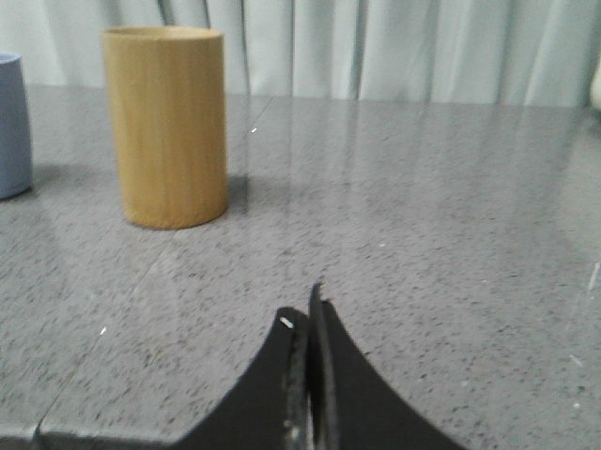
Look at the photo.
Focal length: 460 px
gripper opening for the cylinder seen at (165, 126) (mm): 77
the cylinder seen at (165, 126) compared to the blue cup seen at (14, 124), nearer: cylinder
the cylinder seen at (165, 126) end-to-end length (mm): 153
